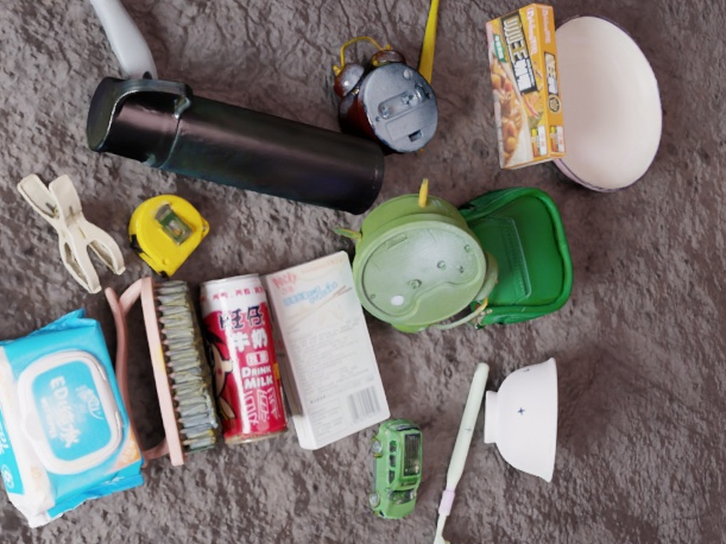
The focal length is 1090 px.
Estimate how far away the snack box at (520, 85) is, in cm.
109.5
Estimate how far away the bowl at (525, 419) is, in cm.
104.8
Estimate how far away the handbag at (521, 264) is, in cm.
106.2
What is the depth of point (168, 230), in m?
0.86
